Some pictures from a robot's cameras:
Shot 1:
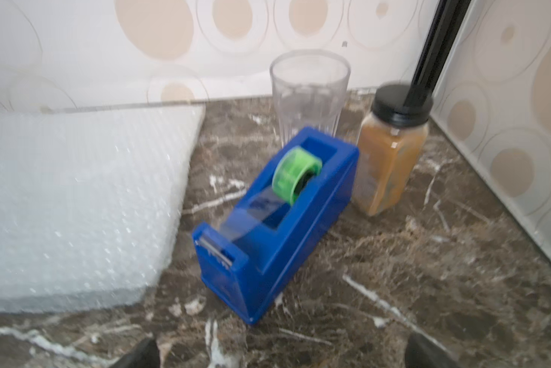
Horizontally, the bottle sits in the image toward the right.
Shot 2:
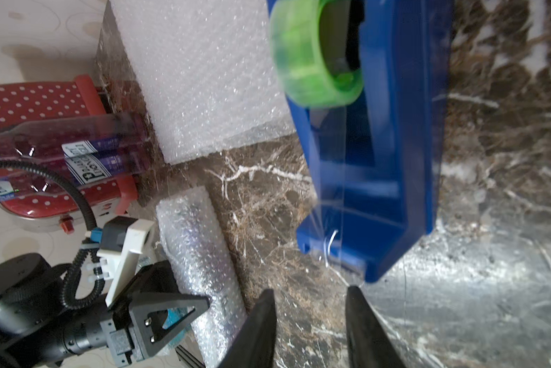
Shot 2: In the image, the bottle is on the left.
